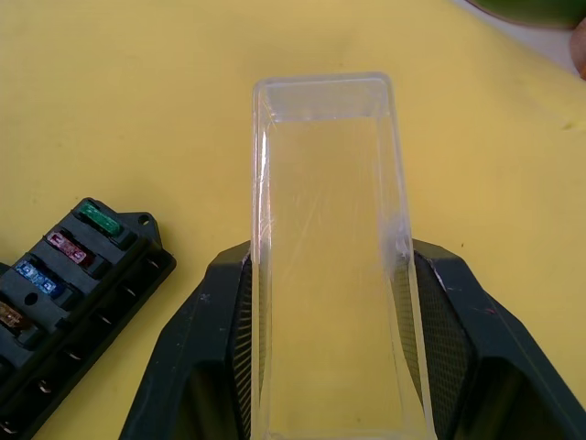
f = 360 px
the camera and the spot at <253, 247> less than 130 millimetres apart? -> Yep.
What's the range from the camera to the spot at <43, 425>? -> 143 millimetres.
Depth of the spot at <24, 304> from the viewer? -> 133 millimetres.
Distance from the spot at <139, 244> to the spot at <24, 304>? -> 46 millimetres.
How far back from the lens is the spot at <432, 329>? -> 72 millimetres.
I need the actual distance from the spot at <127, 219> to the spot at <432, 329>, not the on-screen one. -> 134 millimetres.
